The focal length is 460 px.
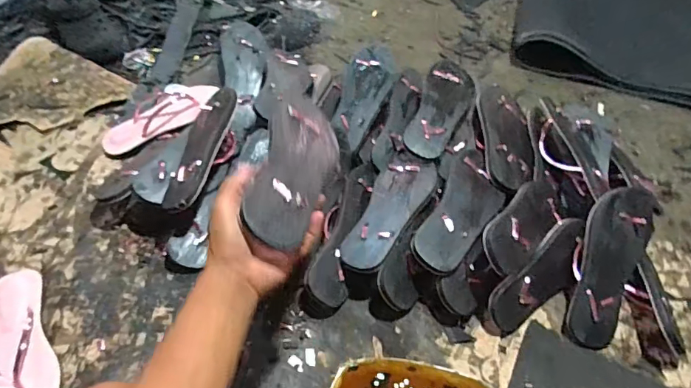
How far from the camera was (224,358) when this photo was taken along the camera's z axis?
370 mm

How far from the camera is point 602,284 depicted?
0.650 m

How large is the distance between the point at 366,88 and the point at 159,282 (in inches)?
18.69

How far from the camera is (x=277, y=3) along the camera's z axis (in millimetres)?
1188

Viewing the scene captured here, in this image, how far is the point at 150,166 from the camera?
27.68 inches

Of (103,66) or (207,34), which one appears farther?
(207,34)

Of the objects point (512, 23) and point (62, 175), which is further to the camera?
point (512, 23)

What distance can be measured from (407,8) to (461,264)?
2.770 ft

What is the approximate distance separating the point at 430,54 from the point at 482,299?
2.206 ft

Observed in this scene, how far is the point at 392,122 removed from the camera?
0.827m

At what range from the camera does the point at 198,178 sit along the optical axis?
2.149 ft

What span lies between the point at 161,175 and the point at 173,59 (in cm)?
43.1

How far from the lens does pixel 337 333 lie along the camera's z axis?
65.5 cm

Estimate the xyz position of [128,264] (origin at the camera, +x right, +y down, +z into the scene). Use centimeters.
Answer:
(-32.6, 10.6, 68.7)

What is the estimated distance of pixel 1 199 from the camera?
2.453 feet

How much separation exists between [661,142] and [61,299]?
1.139 metres

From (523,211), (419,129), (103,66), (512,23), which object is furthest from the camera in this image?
(512,23)

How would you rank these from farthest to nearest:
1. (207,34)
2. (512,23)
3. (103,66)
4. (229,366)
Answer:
(512,23) → (207,34) → (103,66) → (229,366)

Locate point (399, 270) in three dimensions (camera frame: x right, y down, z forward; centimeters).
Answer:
(7.6, 10.9, 65.4)

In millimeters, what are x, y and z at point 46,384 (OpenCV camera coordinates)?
(-366, 233, 560)

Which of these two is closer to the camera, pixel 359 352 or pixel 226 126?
pixel 359 352

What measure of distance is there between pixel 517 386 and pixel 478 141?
40.1 cm

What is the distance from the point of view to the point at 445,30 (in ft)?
3.943
